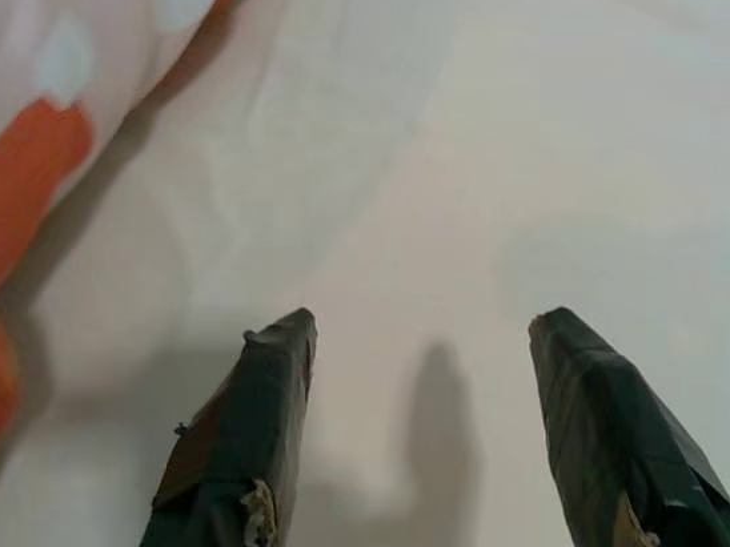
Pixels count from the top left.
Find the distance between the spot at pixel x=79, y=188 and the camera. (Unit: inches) 7.0 inches
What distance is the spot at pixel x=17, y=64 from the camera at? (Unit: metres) 0.128 metres
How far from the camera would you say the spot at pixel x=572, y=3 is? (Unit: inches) 7.9 inches
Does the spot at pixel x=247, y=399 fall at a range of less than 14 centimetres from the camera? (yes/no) yes
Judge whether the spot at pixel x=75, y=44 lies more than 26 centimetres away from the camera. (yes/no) no
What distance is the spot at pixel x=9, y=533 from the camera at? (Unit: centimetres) 13.2 centimetres
